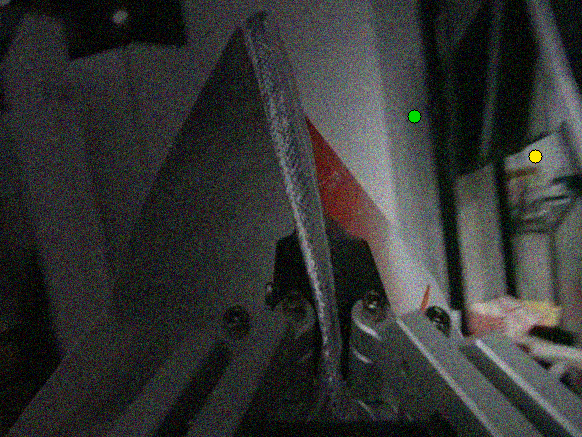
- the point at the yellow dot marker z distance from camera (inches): 79.2
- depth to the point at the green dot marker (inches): 36.2
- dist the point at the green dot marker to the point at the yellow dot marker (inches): 66.7
